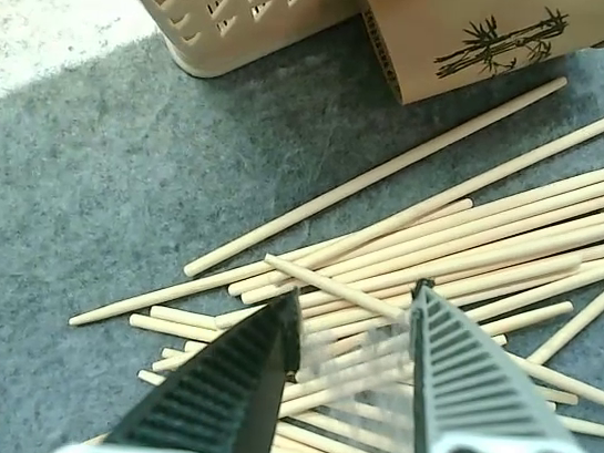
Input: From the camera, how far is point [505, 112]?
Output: Around 225 millimeters.
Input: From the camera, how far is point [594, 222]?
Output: Around 217 millimeters.
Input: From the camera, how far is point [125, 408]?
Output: Around 231 millimeters.
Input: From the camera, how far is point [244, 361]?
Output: Around 105 millimeters.
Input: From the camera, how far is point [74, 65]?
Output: Around 248 millimeters.
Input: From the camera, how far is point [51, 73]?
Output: Around 248 millimeters.
